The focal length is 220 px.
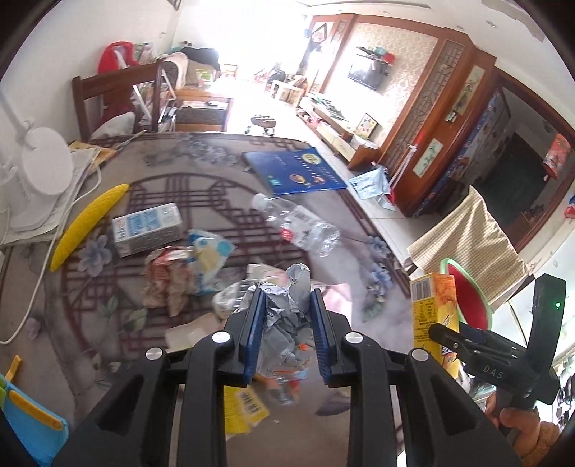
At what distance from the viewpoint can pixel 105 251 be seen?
10.34 inches

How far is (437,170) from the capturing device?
1.866 meters

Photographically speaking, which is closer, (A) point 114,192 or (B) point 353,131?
(A) point 114,192

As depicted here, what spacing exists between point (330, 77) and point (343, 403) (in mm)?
4361

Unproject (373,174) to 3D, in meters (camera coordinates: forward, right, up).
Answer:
(2.235, 0.943, 0.746)

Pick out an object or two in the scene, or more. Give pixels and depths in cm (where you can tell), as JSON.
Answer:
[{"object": "crushed clear bottle", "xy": [302, 226]}, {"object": "crumpled silver wrapper", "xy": [284, 316], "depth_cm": 11.3}, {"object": "wooden chair", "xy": [115, 97]}, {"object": "blue book", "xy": [291, 169], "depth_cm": 56.4}, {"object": "blue-white milk carton", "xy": [147, 230], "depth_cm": 27.6}, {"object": "blue tray", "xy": [32, 420]}]

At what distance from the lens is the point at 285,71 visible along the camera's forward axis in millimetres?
3820

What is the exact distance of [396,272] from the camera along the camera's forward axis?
17.64 inches

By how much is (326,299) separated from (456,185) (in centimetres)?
310.9

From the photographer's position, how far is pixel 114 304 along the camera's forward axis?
0.223 metres

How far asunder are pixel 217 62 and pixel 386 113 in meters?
2.511

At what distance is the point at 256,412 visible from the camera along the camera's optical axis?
0.620 ft

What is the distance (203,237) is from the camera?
0.302 meters

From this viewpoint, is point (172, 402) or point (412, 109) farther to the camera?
point (412, 109)

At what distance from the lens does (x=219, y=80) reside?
3.814m

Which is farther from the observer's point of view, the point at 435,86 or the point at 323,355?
the point at 435,86

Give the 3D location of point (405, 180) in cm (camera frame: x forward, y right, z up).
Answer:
(223.0, 136.3, 71.1)

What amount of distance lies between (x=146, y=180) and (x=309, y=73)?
183.20 inches
